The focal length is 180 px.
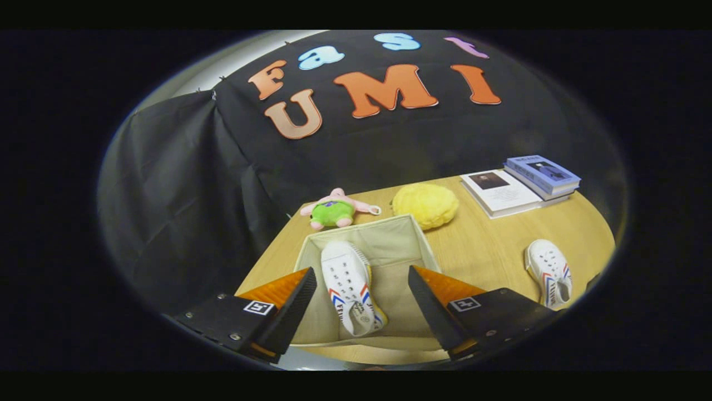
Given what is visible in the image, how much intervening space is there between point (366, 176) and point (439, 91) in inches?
24.17

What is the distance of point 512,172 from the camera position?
0.479 metres

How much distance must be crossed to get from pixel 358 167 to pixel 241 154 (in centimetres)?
80.3

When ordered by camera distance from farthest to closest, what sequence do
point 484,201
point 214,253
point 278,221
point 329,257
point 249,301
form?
point 278,221 → point 214,253 → point 484,201 → point 329,257 → point 249,301

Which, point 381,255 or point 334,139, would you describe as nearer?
point 381,255

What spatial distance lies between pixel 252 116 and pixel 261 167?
39.5 centimetres

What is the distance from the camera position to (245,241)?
3.286ft

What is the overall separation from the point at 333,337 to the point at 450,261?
0.278 meters

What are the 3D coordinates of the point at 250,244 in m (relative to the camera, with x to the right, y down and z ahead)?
(-0.746, 0.278, 1.028)

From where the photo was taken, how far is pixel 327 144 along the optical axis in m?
0.861

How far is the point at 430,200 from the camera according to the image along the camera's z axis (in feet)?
1.305

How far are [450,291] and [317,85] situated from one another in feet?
3.187

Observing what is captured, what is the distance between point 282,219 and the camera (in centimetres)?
124.2

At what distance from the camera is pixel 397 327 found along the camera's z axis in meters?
0.235

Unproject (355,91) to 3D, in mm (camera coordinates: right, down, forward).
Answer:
(-29, -609, 668)

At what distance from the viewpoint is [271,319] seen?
0.066 m

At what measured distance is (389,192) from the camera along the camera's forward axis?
2.366 ft

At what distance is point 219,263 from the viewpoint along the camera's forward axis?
0.797 m

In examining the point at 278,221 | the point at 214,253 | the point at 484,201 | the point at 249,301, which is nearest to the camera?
the point at 249,301

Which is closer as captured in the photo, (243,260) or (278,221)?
(243,260)

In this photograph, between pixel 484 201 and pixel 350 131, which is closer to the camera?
pixel 484 201

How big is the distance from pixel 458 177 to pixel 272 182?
106.0 cm

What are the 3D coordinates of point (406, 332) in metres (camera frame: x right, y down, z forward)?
(0.072, 0.228, 0.220)
